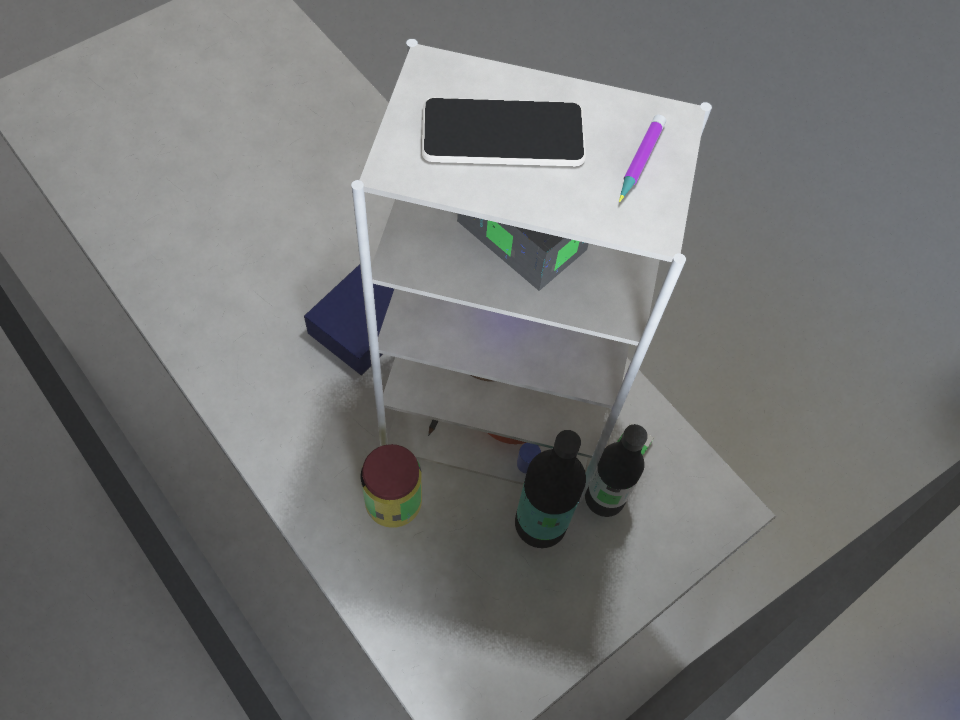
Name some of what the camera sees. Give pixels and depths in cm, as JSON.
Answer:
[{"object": "cylinder", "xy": [527, 456], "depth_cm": 137.1}]

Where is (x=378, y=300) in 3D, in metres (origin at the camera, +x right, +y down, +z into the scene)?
(-0.156, -0.092, 1.475)

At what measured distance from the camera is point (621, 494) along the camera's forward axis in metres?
1.306

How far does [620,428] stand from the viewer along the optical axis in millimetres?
1457

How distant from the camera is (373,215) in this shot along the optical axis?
161.8cm

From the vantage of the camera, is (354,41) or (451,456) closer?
(451,456)

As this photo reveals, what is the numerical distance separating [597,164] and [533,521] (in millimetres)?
558

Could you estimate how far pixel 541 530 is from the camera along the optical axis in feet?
4.245

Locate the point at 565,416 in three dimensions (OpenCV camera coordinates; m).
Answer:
(0.114, 0.076, 1.281)

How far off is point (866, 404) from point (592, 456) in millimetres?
1414

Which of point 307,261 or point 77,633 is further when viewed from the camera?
point 77,633

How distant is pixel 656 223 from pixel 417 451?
26.03 inches

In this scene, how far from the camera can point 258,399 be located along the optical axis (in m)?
1.450

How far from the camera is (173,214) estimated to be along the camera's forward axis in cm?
159.8

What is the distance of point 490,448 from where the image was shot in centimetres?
142.3

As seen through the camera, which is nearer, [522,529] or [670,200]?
[670,200]

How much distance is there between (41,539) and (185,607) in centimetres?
154.4

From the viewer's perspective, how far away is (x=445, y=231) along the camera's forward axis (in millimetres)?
1033
